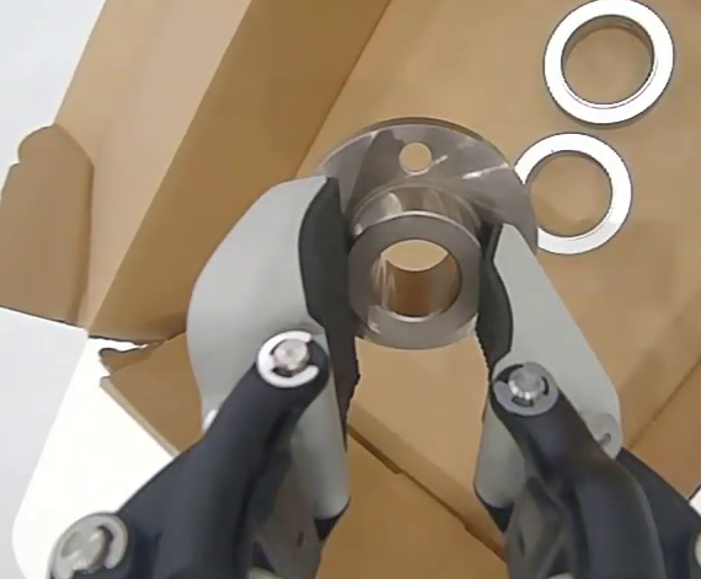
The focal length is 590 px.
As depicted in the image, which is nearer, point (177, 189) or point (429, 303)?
point (429, 303)

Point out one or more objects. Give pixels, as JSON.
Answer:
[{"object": "metal flanged bushing", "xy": [410, 241]}]

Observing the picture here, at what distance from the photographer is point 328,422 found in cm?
8.9

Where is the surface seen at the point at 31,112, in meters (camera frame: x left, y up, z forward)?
(0.719, 0.399, 1.348)

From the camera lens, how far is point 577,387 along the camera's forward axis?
0.295 ft

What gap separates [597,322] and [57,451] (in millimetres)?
354

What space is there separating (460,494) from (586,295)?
112 mm

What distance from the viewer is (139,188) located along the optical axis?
289 millimetres

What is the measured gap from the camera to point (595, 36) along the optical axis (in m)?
0.226

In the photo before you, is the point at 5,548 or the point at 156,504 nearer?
the point at 156,504

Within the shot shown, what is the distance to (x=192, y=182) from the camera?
0.892ft

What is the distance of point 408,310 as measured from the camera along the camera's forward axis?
12.8cm

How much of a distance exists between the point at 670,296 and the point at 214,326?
7.93 inches

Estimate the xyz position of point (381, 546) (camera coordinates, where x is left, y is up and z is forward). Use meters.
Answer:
(-0.013, -0.108, 0.255)

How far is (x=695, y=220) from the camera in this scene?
22.0 centimetres

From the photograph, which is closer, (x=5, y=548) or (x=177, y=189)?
(x=177, y=189)

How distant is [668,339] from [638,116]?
0.301 feet

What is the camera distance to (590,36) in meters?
0.227
